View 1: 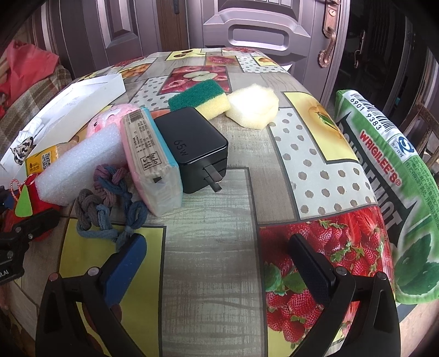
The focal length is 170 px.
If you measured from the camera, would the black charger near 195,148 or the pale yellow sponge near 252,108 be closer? black charger
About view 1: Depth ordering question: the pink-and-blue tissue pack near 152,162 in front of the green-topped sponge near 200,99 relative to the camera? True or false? true
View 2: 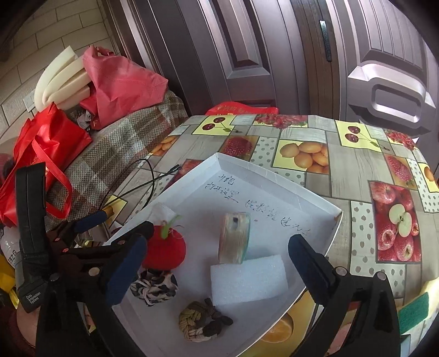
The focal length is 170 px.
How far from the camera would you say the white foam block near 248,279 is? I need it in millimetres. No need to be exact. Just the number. 172
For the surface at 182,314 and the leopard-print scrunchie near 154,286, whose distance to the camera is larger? leopard-print scrunchie near 154,286
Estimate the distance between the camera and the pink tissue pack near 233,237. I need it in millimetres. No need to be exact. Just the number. 174
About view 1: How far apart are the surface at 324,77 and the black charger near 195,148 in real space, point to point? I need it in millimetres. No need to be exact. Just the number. 995
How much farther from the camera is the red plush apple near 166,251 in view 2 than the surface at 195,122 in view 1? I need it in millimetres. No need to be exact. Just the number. 61
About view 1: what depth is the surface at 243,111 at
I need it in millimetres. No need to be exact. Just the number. 174
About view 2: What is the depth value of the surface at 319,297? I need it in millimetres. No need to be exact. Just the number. 61
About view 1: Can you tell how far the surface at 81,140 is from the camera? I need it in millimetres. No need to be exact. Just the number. 181
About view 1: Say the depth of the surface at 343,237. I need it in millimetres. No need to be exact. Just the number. 103
